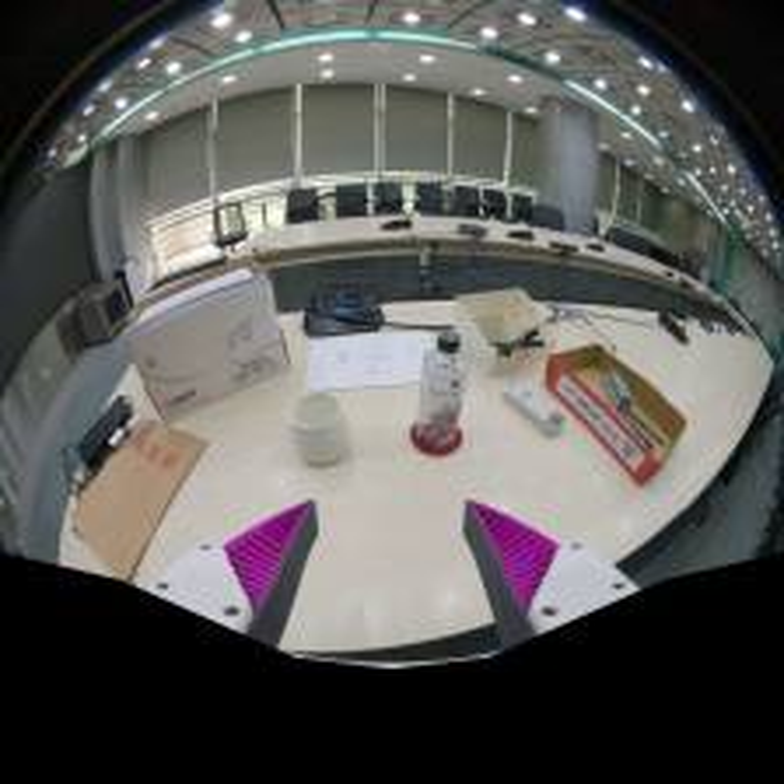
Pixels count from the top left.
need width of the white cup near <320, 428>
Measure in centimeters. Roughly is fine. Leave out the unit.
8

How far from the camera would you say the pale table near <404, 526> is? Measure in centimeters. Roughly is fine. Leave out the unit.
39

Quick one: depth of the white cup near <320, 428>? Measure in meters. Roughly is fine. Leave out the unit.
0.42

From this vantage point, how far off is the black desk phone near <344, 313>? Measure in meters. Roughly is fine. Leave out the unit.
0.77

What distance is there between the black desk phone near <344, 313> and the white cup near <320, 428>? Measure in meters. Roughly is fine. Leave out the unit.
0.44

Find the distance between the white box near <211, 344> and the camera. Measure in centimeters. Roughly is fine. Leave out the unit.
50

